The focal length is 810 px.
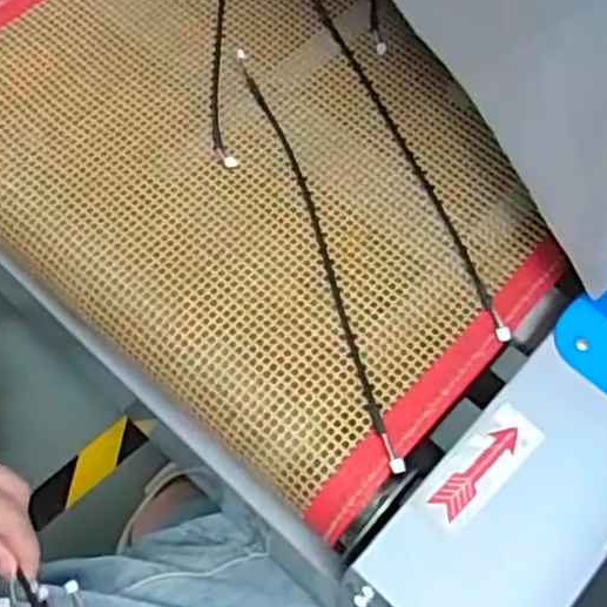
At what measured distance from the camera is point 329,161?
1.590 feet

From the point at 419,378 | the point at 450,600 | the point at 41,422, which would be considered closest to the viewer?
the point at 450,600

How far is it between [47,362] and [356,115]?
0.658 meters

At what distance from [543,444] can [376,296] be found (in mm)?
116

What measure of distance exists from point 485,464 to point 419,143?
207mm

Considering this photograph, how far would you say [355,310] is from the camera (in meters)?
0.441

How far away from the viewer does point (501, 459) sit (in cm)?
39.7

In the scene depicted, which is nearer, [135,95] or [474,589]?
[474,589]

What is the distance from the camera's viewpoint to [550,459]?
1.306 ft

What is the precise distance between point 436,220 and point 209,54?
18.7 cm

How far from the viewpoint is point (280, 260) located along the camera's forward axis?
454mm

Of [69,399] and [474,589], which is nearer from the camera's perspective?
[474,589]

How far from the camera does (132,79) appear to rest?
0.513m

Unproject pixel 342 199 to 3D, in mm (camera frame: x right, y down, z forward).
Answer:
(23, -61, 472)

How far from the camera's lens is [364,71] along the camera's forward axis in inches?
20.63

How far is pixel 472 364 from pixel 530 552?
0.323 ft

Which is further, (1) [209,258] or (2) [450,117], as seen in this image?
(2) [450,117]

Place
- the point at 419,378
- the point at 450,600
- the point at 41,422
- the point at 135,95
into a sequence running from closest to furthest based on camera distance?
the point at 450,600 < the point at 419,378 < the point at 135,95 < the point at 41,422

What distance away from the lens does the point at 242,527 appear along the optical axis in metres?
0.565

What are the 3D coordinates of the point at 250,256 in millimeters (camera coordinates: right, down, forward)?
(-30, -26, 456)

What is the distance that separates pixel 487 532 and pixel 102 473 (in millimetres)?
693

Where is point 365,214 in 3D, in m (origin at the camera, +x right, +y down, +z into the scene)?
(0.036, -0.052, 0.469)

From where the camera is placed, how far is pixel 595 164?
39.3 cm
